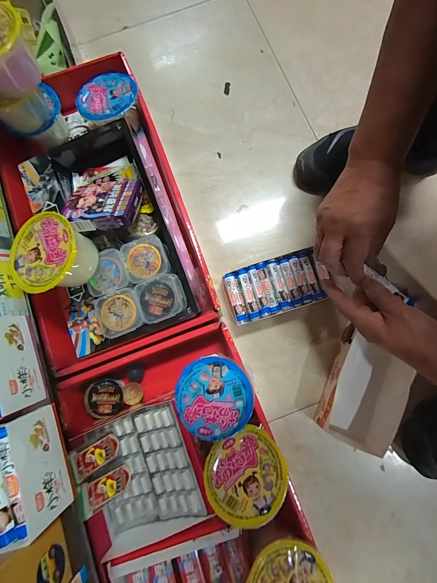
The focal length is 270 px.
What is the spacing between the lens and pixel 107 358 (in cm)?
35.0

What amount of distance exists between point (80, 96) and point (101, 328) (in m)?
0.355

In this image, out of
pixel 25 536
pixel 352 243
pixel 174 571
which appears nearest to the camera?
pixel 25 536

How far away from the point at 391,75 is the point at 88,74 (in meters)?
0.446

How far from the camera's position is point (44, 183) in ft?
1.228

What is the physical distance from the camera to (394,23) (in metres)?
0.232

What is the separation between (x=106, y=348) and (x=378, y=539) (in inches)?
18.97

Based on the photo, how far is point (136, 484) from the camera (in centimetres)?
35.3

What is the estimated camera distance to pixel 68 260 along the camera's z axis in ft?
0.946

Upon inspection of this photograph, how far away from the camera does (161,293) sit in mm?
350

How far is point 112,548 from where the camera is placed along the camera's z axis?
326 millimetres

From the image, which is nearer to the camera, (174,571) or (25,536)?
(25,536)

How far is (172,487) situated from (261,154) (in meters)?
0.528

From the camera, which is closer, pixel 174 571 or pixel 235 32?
pixel 174 571

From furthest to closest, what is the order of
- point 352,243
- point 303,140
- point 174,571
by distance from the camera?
point 303,140
point 174,571
point 352,243

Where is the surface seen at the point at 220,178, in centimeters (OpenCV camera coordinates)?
(0.3, -20.9, 48.4)

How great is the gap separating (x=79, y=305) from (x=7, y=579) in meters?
0.251

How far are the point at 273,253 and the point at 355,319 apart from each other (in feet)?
0.626

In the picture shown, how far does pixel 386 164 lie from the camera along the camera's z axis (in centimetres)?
27.0

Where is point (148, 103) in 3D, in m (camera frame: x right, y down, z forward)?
(-0.134, -0.361, 0.494)

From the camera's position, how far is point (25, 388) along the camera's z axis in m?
0.233

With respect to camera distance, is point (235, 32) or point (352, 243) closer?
point (352, 243)

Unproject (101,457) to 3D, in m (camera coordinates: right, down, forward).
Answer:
(-0.138, 0.194, 0.331)
